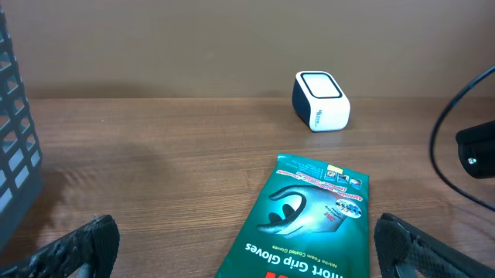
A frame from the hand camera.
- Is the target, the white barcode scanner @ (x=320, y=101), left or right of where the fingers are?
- right
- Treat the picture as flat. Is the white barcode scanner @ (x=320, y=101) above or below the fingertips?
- above
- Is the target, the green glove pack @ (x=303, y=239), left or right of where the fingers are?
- right
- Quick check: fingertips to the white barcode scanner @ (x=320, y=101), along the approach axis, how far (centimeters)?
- roughly 39 centimeters
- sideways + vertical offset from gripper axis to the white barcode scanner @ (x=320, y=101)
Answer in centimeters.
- 14 centimeters to the right; 7 centimeters down
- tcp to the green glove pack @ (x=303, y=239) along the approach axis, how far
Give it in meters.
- roughly 0.12 meters
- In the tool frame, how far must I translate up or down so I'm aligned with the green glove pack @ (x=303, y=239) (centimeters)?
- 13 centimeters down
